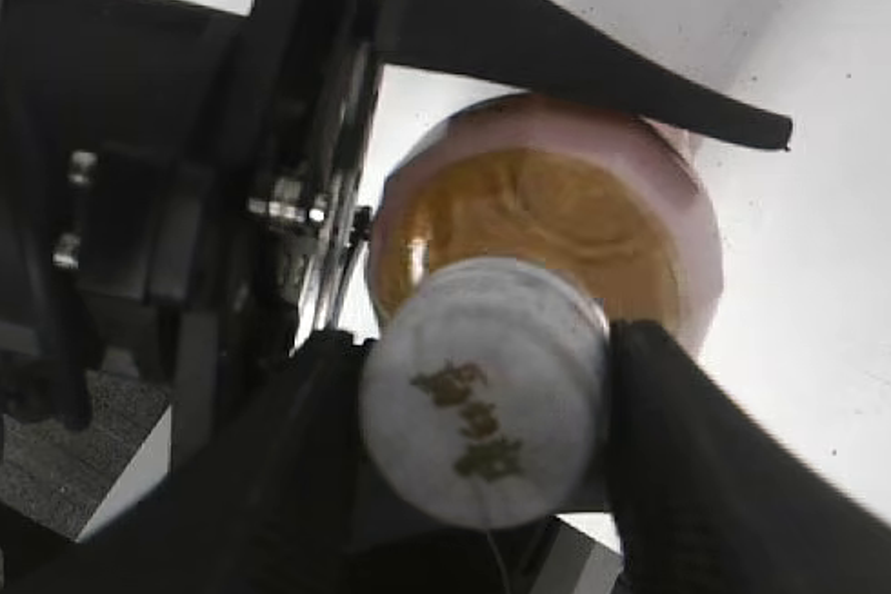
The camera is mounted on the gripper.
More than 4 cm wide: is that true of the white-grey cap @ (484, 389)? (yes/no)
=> No
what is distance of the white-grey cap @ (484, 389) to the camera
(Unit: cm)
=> 10.1 cm
